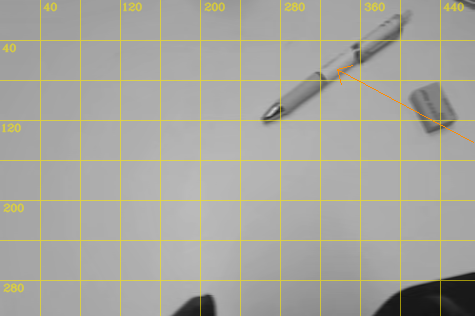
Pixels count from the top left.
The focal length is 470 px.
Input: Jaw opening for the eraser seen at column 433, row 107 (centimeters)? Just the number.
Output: 2.3
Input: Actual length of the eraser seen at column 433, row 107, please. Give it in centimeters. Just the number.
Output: 3.4
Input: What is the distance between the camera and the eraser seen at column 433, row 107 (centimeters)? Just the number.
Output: 34.1
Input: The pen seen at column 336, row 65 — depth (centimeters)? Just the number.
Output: 34.8
